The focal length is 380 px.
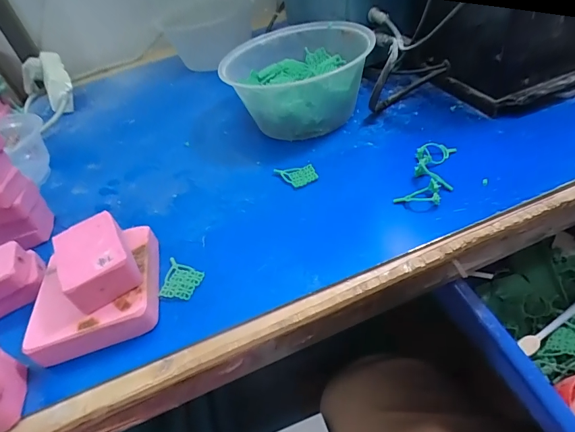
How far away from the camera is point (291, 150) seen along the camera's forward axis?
0.409 m

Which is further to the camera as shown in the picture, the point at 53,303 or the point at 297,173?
the point at 297,173

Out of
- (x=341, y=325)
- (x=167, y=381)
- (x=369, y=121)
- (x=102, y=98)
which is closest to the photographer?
(x=167, y=381)

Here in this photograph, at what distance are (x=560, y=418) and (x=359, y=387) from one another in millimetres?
183

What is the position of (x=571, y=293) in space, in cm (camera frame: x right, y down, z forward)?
(27.7, 7.6, 37.1)

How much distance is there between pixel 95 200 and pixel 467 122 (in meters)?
0.397

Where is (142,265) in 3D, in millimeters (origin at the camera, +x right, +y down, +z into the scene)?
(-111, 38, 292)

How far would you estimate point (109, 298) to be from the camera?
0.268 meters

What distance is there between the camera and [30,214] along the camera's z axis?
0.357 metres

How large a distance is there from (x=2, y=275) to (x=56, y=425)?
0.414 feet

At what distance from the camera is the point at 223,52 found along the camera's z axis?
755mm

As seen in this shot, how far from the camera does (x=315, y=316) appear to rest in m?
0.263

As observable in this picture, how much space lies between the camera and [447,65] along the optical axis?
16.31 inches

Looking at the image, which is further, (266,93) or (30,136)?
(30,136)

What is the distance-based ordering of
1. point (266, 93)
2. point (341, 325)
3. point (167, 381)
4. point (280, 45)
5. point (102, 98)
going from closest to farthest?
point (167, 381) < point (341, 325) < point (266, 93) < point (280, 45) < point (102, 98)

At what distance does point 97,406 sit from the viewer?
245mm

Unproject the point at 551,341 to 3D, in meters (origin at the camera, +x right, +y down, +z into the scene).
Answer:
(0.233, 0.111, 0.336)

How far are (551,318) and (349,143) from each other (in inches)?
9.83

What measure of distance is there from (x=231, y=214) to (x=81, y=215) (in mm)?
169

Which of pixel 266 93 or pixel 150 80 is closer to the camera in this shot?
pixel 266 93

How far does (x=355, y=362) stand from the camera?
44.1 centimetres

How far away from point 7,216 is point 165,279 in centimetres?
16.4

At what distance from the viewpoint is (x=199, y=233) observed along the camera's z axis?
0.340 metres
